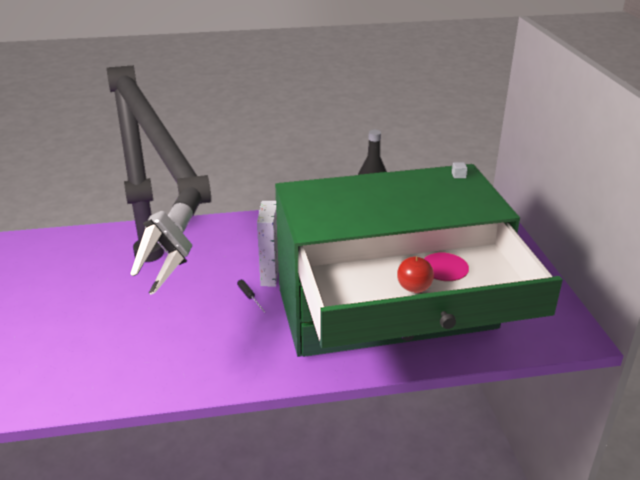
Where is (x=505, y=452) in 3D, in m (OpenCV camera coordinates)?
(0.560, 0.642, 2.101)

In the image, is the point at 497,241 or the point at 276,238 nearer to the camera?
the point at 497,241

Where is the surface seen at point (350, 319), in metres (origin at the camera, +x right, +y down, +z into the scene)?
(0.051, 0.134, 1.172)

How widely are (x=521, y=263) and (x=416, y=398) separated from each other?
105.1 centimetres

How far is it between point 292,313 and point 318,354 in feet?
0.332

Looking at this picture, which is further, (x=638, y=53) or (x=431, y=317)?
(x=638, y=53)

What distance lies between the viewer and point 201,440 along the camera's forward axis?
2141 mm

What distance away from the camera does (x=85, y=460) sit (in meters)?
2.078

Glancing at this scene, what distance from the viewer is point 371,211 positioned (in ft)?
4.600

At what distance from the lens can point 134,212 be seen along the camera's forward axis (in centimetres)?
169.1

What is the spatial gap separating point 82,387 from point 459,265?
2.593 ft

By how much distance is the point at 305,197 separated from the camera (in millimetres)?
1450

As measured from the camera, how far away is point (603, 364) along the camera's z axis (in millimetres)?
1465

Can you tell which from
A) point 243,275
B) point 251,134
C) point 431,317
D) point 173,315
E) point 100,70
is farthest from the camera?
point 100,70

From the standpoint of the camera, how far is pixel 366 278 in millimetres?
1362

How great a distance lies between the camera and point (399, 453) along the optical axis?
2.099m

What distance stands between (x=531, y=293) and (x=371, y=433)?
42.80 inches

